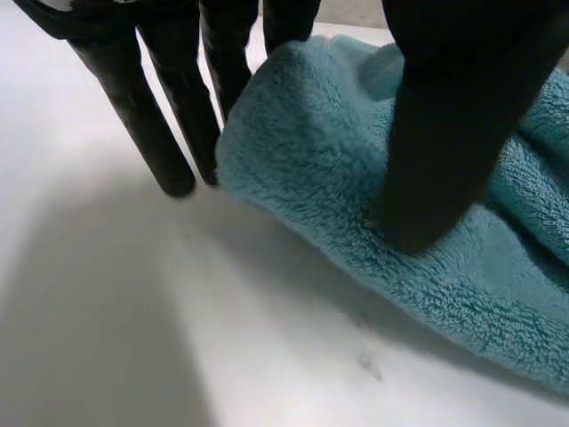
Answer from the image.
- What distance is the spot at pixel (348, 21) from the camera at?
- 78.6cm.
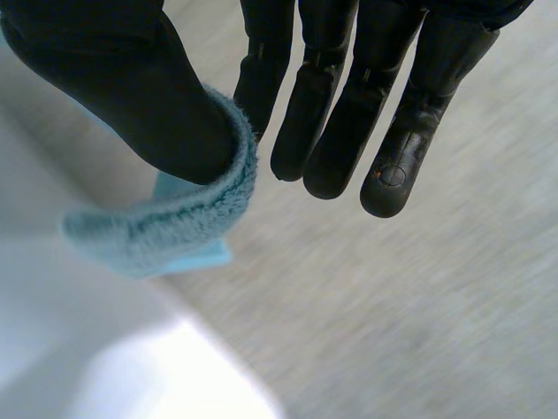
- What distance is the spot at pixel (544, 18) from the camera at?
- 57.0cm.
